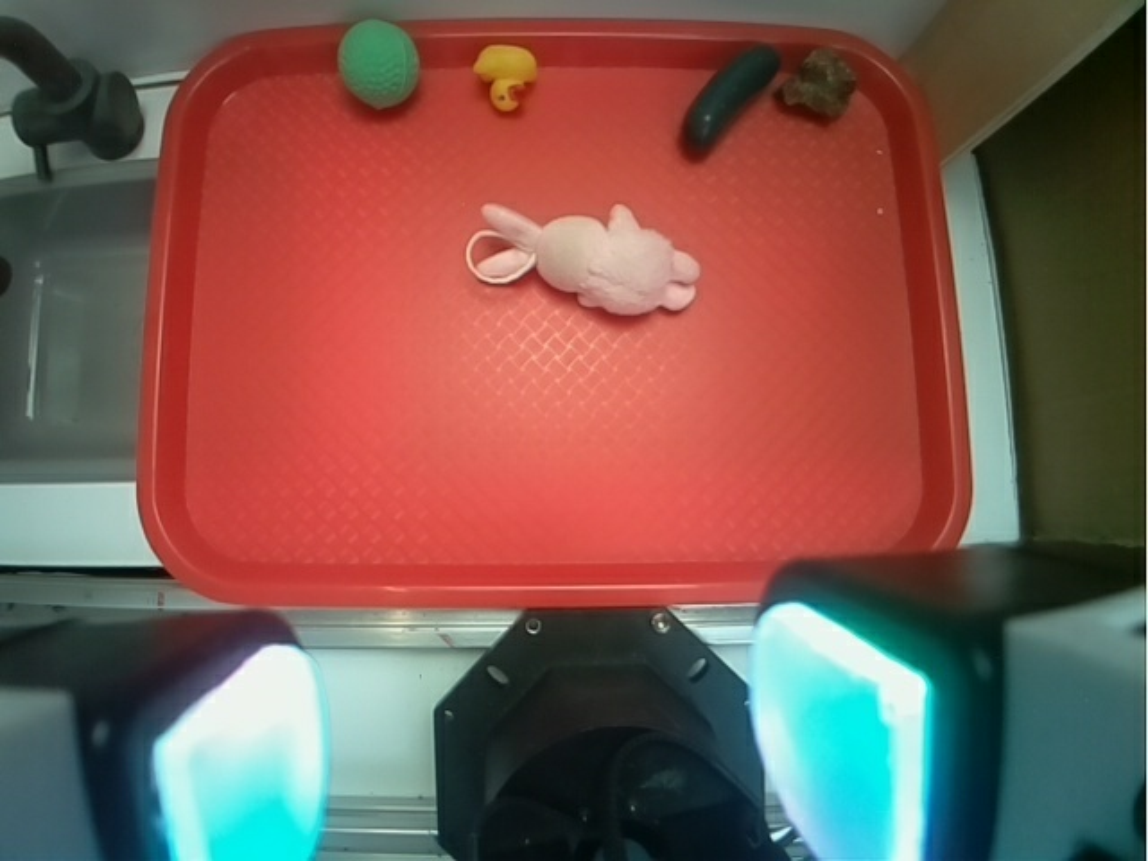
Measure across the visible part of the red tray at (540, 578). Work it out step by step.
Physical span ≈ 41.2 cm
Edges: (147, 314), (953, 314)
Span in the image = 953 - 147 = 806 px
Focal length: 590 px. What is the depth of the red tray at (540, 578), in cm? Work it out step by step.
Depth = focal length × physical span / span in the image = 590 × 41.2 / 806 = 30.2 cm
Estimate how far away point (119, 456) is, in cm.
29.5
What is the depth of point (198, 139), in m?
0.305
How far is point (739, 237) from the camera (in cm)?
30.9
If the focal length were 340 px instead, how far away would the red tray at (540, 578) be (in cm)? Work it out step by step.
Depth = focal length × physical span / span in the image = 340 × 41.2 / 806 = 17.4 cm
